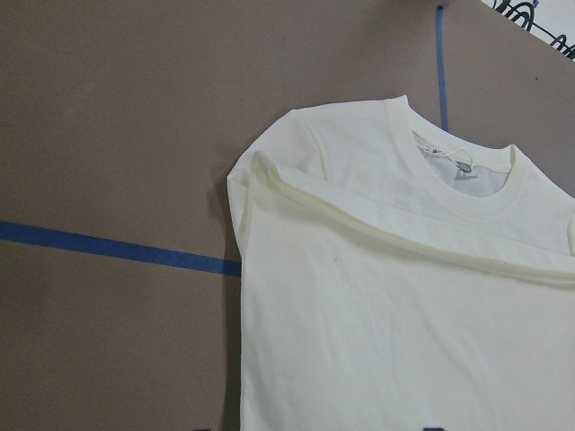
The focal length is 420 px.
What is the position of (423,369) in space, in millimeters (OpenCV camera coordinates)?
(108, 121, 334)

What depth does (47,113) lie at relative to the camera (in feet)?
0.815

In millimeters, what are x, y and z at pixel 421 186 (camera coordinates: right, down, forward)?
(126, -30, 394)

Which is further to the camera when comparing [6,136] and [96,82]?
[96,82]

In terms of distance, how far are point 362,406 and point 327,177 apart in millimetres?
174

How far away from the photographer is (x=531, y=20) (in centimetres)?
65.0

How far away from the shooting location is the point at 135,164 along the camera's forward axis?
0.874 ft

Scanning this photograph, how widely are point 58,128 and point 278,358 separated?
0.199m

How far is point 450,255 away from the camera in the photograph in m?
0.388

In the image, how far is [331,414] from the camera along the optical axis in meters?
0.286

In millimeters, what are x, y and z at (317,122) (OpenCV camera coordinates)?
(25, -80, 350)

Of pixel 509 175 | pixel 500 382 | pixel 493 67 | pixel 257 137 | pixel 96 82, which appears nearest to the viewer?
pixel 96 82

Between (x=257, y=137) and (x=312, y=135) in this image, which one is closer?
(x=257, y=137)

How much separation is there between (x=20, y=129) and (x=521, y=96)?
1.790 feet

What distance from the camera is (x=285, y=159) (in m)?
0.324

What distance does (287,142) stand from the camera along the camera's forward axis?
12.98 inches

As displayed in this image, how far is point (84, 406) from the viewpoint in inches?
8.67

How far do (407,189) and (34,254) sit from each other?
296mm

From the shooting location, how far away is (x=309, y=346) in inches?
11.46

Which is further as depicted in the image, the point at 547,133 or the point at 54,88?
the point at 547,133

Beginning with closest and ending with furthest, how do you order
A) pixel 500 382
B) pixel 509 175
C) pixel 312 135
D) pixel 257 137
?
pixel 257 137, pixel 312 135, pixel 500 382, pixel 509 175

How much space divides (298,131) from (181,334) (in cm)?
18.0

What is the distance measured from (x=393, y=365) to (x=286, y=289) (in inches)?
4.19
